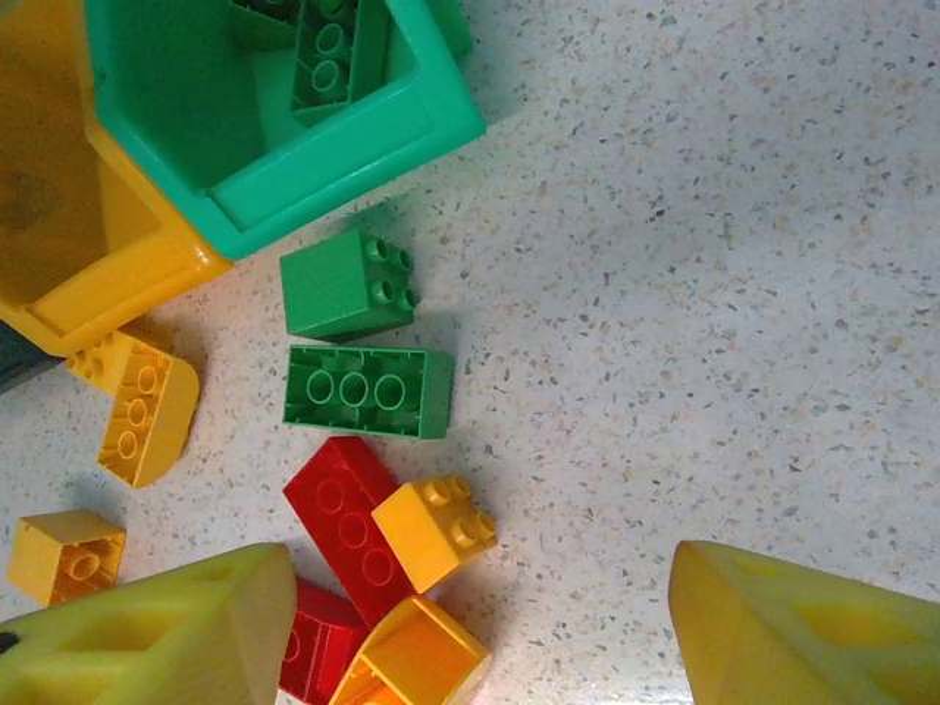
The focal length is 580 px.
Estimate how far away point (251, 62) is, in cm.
28.1
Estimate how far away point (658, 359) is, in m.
0.190
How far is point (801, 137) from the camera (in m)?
0.178
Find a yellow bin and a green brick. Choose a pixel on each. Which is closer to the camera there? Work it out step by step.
Yellow bin: at (82, 287), depth ≈ 25.6 cm
Green brick: at (360, 389), depth ≈ 22.3 cm
Compare the depths: 22.3 < 25.6
Closer: green brick
